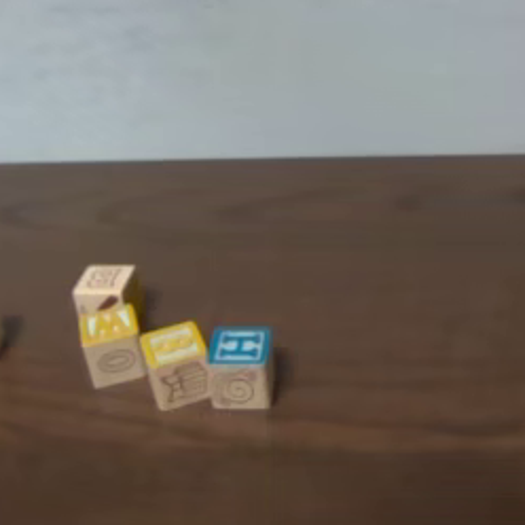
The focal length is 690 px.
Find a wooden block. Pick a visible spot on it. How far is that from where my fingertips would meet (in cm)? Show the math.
Where the fingertips would meet: pixel (290, 503), depth ≈ 9.5 cm
Wooden block: pixel (240, 348), depth ≈ 34.1 cm
Ahead = object depth − fingertip depth = 34.1 − 9.5 = 24.6 cm
Right of the fingertips ≈ -2.6 cm
Down from the fingertips ≈ 1.3 cm
Total distance = √(ahead² + right² + down²) = √(24.6² + (-2.6)² + 1.3²) = 24.8 cm
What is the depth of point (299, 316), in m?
0.41
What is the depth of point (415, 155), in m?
0.60
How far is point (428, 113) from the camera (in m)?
0.58
